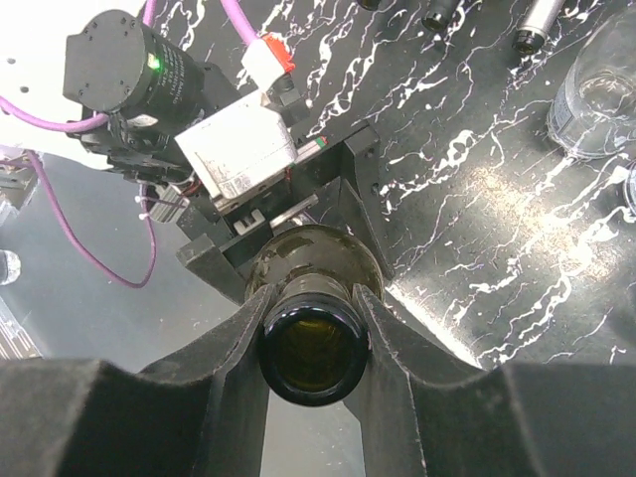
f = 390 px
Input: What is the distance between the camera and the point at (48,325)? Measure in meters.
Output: About 0.695 m.
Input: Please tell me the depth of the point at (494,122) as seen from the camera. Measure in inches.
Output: Maybe 17.2 in.
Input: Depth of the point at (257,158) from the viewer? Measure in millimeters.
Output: Maybe 184 mm.
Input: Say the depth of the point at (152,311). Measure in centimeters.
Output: It's roughly 60.7 cm from the lens.
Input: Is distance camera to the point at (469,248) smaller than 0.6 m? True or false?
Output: True.
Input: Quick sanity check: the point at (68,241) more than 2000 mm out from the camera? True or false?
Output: False.
